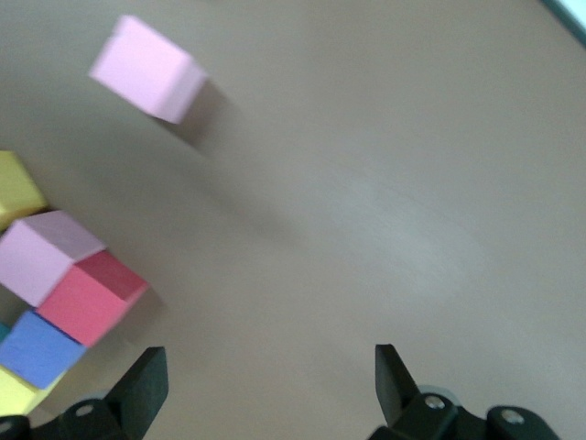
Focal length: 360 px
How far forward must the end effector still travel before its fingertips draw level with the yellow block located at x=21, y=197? 19.2 cm or so.
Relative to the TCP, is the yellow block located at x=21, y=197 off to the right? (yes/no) no
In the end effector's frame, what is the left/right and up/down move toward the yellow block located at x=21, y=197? Aligning the claw with the yellow block located at x=21, y=197 in the gripper's frame takes 25.7 cm to the left and 6.2 cm up.
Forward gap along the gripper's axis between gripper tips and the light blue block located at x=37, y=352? Roughly 16.3 cm ahead of the tips.
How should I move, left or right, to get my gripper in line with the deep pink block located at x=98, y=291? Left!
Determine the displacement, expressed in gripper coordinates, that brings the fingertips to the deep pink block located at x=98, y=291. In the end effector's frame, the offset from the fingertips to the deep pink block located at x=98, y=291 is 17.0 cm to the left, 2.4 cm down and 16.3 cm forward.
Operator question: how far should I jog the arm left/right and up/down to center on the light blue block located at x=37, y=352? Jog 23.2 cm to the left and 8.4 cm down.
